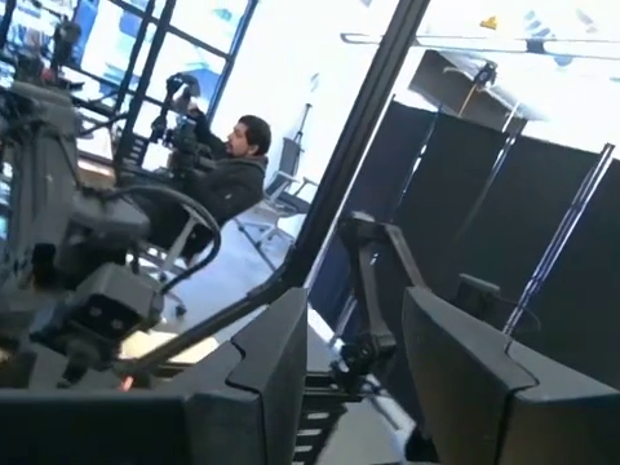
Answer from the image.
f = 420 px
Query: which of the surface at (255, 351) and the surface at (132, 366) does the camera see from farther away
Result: the surface at (132, 366)
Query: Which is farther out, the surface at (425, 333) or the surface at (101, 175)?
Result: the surface at (101, 175)
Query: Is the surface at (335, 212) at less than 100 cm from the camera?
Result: yes
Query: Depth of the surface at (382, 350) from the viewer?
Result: 81.0 cm
